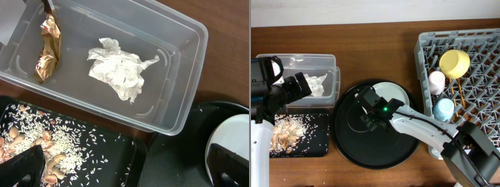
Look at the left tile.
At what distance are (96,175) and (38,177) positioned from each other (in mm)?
247

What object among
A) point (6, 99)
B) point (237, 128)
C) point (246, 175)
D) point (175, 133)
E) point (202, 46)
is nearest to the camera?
point (246, 175)

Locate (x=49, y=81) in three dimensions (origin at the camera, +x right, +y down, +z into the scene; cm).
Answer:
(-14.1, -2.3, 31.9)

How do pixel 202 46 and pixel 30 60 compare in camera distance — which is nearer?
pixel 202 46

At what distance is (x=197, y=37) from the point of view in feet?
0.924

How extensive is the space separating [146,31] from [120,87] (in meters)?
0.134

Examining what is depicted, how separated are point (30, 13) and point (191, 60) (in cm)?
31.3

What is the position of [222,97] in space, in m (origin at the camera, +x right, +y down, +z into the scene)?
(0.223, 0.010, 0.379)

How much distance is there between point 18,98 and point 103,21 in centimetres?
22.3

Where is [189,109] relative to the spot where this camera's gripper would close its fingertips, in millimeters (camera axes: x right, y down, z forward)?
(96, -10, 155)

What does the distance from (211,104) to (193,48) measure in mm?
141

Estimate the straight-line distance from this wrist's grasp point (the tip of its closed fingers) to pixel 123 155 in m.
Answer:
0.245

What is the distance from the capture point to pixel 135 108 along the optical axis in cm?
33.7

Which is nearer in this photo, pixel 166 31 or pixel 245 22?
pixel 166 31

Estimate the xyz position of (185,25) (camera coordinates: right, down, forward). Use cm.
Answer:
(10.1, -11.4, 28.0)

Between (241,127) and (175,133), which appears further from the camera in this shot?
(241,127)

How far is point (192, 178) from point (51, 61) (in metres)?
0.355

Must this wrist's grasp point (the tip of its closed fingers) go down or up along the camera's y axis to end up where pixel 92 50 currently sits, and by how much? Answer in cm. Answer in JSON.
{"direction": "up", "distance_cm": 11.2}

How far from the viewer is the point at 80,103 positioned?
0.227 m

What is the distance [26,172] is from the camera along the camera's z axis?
0.261 ft

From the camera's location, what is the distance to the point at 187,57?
1.018ft

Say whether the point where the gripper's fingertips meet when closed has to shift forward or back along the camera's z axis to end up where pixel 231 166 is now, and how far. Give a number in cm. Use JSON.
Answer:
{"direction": "back", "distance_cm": 2.1}

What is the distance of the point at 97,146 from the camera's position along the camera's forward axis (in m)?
0.320

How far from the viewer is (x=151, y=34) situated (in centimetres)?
35.1

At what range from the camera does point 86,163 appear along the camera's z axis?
0.313 m

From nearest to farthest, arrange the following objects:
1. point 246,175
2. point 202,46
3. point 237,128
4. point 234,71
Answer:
point 246,175 < point 202,46 < point 237,128 < point 234,71

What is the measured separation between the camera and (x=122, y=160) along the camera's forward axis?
32.4 cm
